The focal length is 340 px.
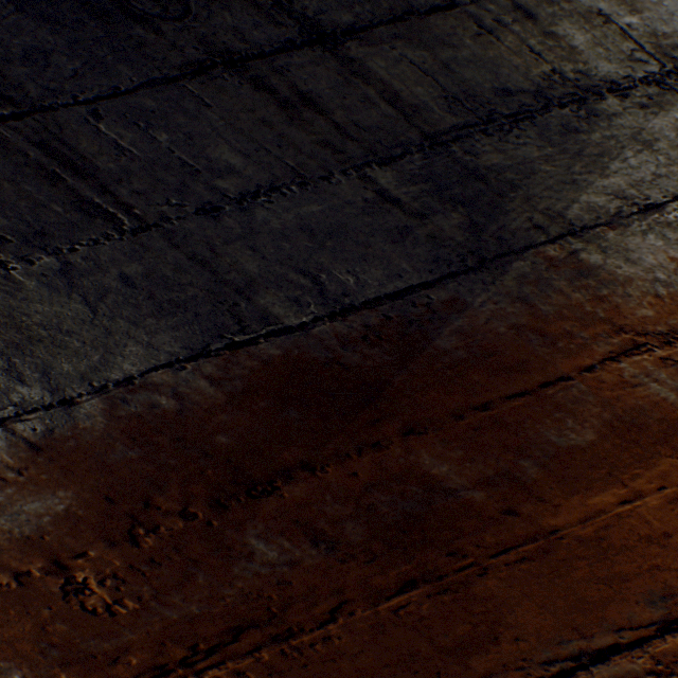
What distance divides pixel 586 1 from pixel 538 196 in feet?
1.51

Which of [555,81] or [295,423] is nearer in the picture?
[295,423]

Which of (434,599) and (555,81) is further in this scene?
(555,81)

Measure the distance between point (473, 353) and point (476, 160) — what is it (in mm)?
406

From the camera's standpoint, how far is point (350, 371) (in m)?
0.66

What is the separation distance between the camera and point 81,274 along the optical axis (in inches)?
25.4

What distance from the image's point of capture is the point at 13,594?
1.95 feet

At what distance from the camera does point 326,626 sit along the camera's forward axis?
2.05ft

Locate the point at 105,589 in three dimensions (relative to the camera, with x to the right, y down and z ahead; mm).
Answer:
(-417, 447, 605)

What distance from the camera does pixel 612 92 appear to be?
745mm

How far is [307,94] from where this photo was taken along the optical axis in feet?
2.27

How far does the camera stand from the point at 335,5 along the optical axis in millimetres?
688

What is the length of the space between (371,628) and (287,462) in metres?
0.34

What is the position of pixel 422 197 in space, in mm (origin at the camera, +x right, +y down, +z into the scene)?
(172, -292, 699)

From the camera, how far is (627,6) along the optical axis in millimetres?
755

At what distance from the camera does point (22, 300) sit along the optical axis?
63cm

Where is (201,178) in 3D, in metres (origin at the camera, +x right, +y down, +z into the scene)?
(-0.27, -0.32, 0.67)

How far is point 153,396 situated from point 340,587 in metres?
0.50

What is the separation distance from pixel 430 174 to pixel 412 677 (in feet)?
3.19

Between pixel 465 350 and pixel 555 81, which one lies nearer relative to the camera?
pixel 465 350

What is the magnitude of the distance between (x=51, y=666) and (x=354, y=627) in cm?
53
